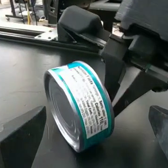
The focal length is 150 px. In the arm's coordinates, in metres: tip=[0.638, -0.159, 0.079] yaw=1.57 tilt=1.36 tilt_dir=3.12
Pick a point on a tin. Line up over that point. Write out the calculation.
Tin: pixel (80, 112)
Going straight down, the gripper lands at: (94, 138)
Gap right in the picture ≈ -0.013 m
Gap up in the picture ≈ 0.003 m
Picture right, in the arm's axes = (cos(yaw), sin(yaw)) = (cos(1.57), sin(1.57)) = (0.001, 1.000)
Picture up, in the arm's axes = (-sin(yaw), cos(yaw)) = (-1.000, 0.001)
Move = gap right × picture right + gap up × picture up = -0.013 × (0.001, 1.000) + 0.003 × (-1.000, 0.001) = (-0.003, -0.013) m
New position = tip + move = (0.638, -0.159) + (-0.003, -0.013) = (0.635, -0.172) m
Length of the move = √((-0.003)² + (-0.013)²) = 0.013 m
Lined up already (within 0.02 m)? 0.013 < 0.02, so yes
